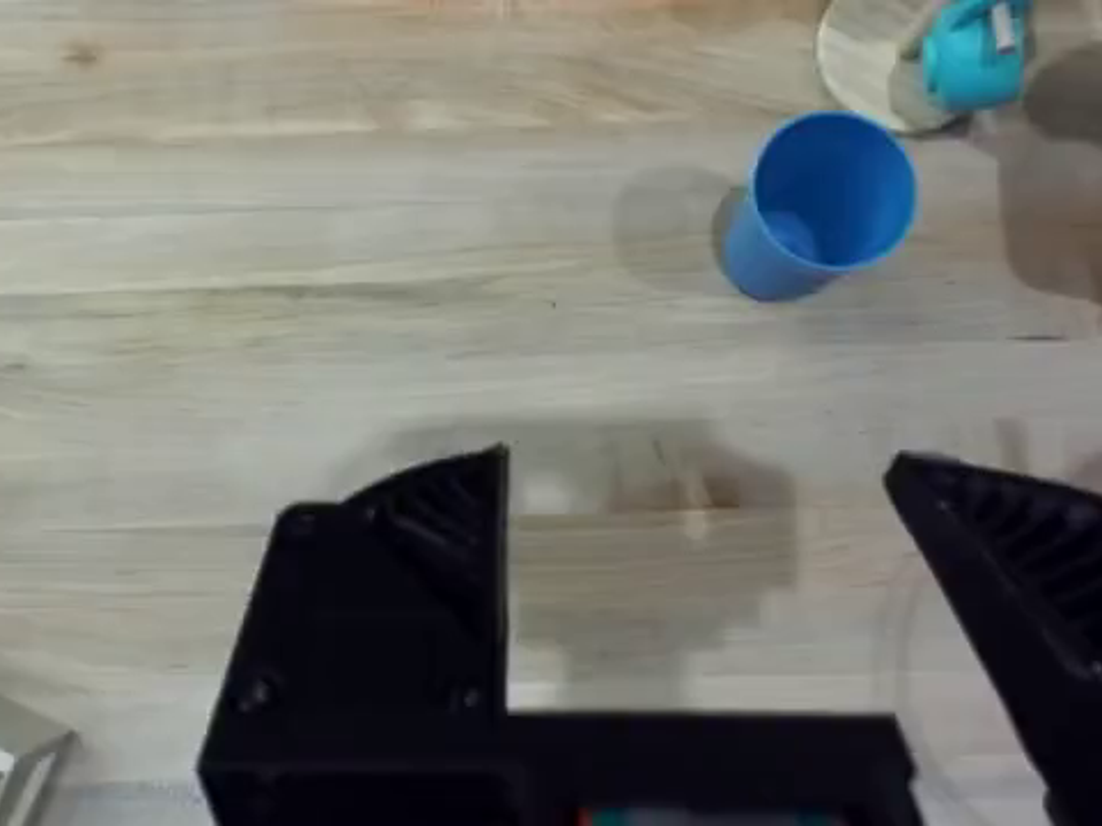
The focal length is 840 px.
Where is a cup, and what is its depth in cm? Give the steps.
Location: (823, 216)
Edges: (752, 179), (892, 249)
Span in the image = sqrt((892 - 752)^2 + (249 - 179)^2) = 157 px
Real span ≈ 8.0 cm
Distance = focal length * real span / span in the image = 840 * 8.0 / 157 = 42.8 cm
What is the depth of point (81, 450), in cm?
48.0
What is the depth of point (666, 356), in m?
0.479
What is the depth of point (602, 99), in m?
0.497
